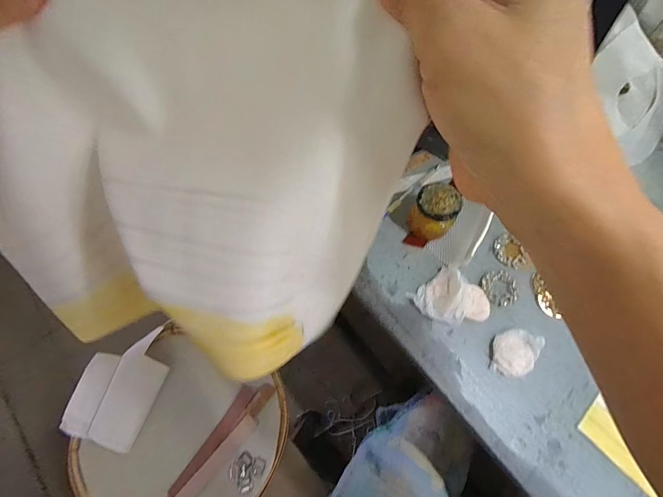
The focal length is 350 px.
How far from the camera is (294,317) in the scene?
0.800 feet

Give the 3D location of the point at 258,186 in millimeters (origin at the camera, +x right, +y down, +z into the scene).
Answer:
(-40, -34, 190)

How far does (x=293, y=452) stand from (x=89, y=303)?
1.371 ft

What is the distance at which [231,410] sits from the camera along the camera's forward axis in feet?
2.009

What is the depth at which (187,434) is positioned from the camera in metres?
0.596

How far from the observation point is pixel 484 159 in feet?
0.414

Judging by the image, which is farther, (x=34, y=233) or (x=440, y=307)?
(x=440, y=307)

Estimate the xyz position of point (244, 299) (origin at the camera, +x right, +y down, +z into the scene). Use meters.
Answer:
(-0.052, 0.030, 0.208)

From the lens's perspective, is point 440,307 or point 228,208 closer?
point 228,208

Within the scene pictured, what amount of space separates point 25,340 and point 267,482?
90.8 centimetres

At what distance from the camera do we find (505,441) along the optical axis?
1.339 feet

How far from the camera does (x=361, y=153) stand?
16.8 centimetres

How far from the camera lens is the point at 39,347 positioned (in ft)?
3.452

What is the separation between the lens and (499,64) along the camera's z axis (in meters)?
0.112

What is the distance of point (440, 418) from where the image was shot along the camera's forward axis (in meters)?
0.584

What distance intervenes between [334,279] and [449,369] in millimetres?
286

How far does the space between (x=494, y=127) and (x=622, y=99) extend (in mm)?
620

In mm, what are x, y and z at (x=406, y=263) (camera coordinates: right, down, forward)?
(107, 22, 499)

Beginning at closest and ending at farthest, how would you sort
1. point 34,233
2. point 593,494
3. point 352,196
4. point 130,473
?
point 352,196 → point 34,233 → point 593,494 → point 130,473

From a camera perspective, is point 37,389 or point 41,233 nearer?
point 41,233

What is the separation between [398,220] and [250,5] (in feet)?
1.287

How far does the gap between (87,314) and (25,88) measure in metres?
0.254

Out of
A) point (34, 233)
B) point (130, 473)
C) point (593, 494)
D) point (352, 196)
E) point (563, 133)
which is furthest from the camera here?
point (130, 473)
